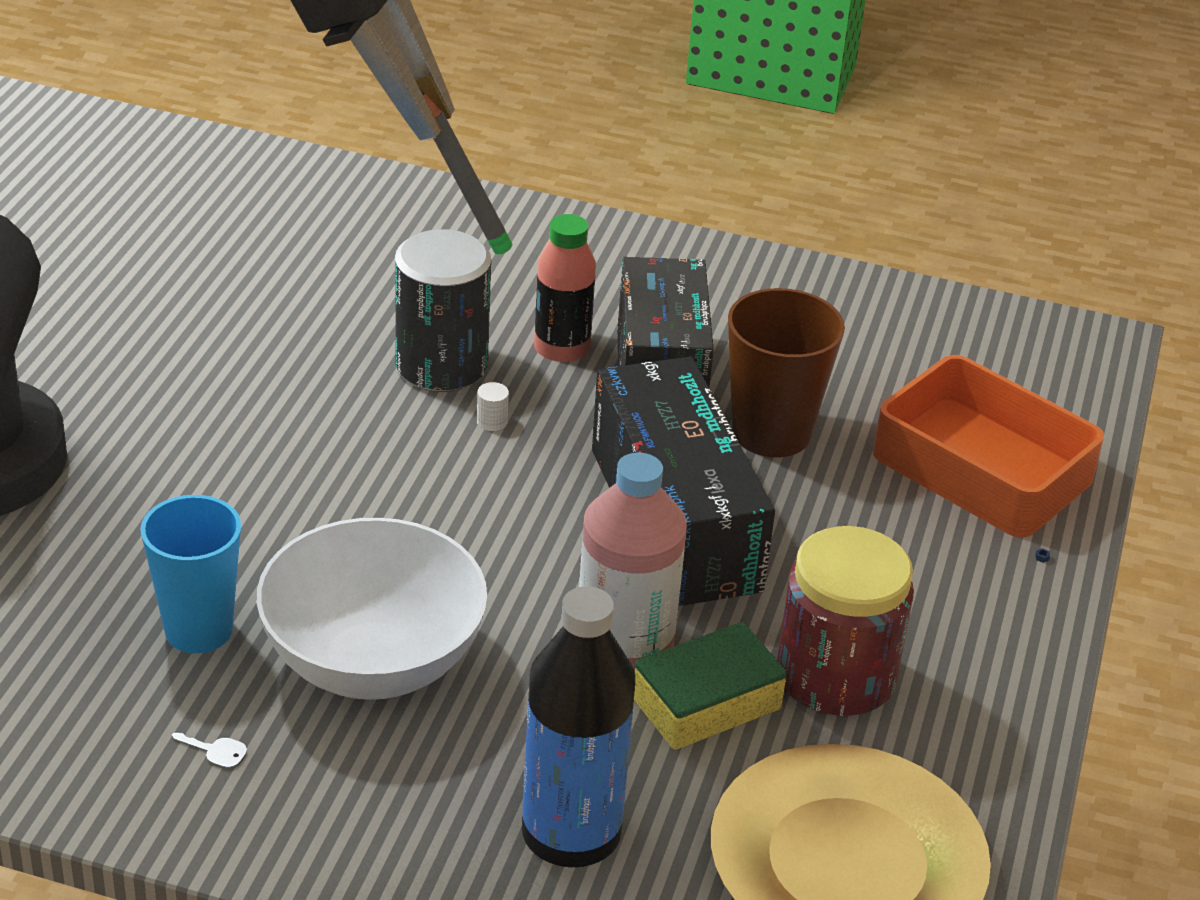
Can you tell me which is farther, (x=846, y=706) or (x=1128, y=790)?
(x=1128, y=790)

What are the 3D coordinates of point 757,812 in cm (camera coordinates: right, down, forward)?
(10.1, 23.3, 145.0)

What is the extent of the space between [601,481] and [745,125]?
6.233 feet

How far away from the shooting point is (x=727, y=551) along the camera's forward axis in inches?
62.58

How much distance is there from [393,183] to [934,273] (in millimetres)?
1385

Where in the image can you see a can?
(442, 310)

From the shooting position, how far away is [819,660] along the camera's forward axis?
1502 millimetres

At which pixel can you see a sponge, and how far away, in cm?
(709, 685), 150.0 cm

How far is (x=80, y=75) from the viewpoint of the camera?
11.573 ft

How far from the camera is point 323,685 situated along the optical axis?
1480 mm

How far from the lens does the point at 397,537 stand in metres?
1.578

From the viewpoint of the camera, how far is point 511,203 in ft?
6.580

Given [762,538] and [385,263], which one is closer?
[762,538]

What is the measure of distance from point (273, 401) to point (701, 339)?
13.31 inches

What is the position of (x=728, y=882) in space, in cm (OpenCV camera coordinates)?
(7.9, 26.8, 139.8)

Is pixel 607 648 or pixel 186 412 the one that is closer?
pixel 607 648

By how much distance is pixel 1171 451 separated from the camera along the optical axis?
2.946 m

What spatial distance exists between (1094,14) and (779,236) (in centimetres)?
94.0

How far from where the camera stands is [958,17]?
384.1 centimetres
